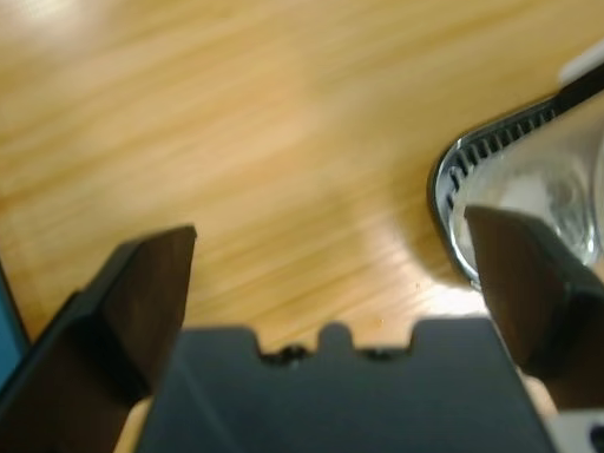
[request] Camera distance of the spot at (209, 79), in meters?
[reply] It's 0.179 meters away.
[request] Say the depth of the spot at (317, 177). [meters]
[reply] About 0.178 meters from the camera.
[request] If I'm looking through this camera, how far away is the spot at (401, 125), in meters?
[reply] Roughly 0.181 meters.
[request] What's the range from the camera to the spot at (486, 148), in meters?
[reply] Somewhere near 0.158 meters.
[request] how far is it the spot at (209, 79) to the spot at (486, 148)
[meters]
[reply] I'd say 0.136 meters.
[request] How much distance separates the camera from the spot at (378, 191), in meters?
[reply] Approximately 0.179 meters.
